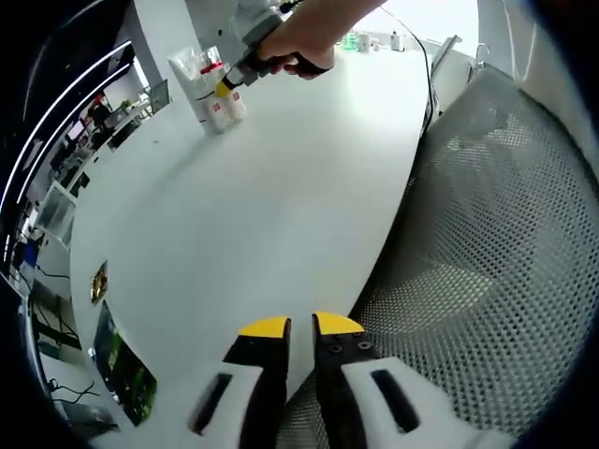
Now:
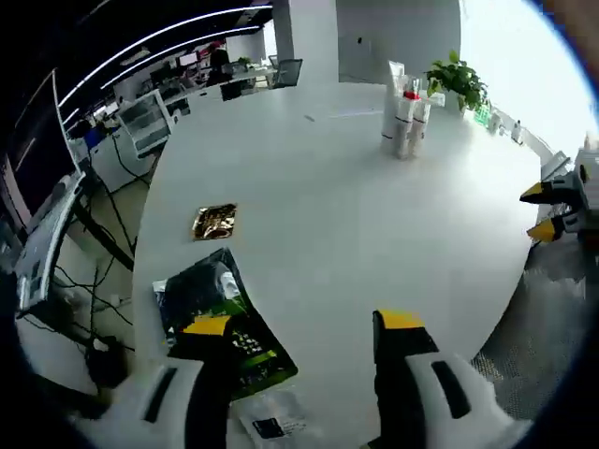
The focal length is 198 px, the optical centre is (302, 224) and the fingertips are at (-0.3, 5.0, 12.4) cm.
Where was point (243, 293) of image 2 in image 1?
[120, 341]
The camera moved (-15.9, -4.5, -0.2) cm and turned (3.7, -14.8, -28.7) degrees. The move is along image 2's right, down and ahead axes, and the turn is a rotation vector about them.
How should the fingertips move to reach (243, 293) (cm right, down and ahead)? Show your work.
In image 1: (120, 341)
Lens distortion: too large to triangulate
Depth by eye ≈ 18.7 cm
Right of the camera ≈ -6.0 cm
Down from the camera ≈ 7.0 cm
Offset = (right, down, depth) - fingertips = (-6.0, 7.0, 18.7) - (-0.3, 5.0, 12.4) = (-5.7, 2.0, 6.3) cm
Would closing now pinch that exact spot? no
